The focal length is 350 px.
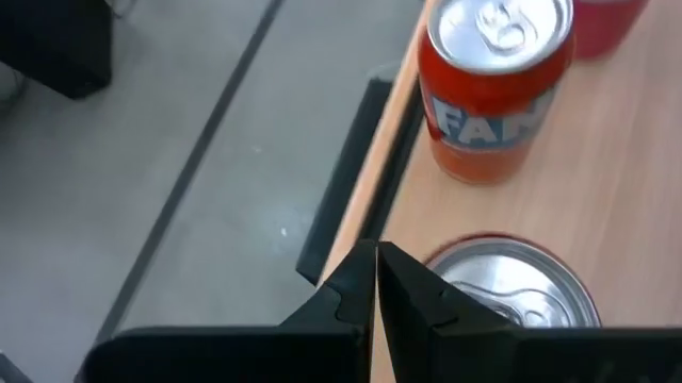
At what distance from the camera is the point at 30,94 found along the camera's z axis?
200.0cm

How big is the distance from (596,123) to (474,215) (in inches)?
3.98

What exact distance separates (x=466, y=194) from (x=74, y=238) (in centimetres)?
185.6

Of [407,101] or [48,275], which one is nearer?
[407,101]

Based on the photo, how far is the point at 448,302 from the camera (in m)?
0.066

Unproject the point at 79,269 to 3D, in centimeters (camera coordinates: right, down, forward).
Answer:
(-114.7, 32.6, 147.9)

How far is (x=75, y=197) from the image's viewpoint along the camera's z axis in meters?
1.624

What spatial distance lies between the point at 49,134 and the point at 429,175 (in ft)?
7.549

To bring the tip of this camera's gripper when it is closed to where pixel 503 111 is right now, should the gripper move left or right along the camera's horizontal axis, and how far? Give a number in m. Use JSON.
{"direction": "right", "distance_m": 0.058}

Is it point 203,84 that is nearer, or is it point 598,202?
point 598,202

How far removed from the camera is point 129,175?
156.3cm

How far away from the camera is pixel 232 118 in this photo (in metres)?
1.481

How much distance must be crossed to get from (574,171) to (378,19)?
1.377 m

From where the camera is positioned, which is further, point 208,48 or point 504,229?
point 208,48

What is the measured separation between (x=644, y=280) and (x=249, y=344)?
24.6 centimetres

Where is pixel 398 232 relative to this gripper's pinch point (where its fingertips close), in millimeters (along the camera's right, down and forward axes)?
(28, 8, 136)

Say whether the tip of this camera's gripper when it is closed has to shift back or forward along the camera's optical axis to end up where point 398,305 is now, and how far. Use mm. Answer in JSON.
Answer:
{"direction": "back", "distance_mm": 31}

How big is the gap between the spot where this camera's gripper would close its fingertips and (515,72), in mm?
88

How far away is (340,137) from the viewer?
128.6 centimetres

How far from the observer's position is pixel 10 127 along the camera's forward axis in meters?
1.964

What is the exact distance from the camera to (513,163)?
0.204 meters

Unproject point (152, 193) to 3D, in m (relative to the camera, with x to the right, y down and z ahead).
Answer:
(-0.829, -0.007, 1.488)

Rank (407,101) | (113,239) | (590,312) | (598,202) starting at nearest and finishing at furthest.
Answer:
(590,312), (598,202), (407,101), (113,239)

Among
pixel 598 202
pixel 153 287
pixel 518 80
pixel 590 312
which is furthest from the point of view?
pixel 153 287

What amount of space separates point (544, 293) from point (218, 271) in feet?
4.270

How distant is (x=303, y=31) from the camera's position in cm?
151.5

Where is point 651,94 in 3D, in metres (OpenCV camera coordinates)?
(0.202, -0.066, 0.225)
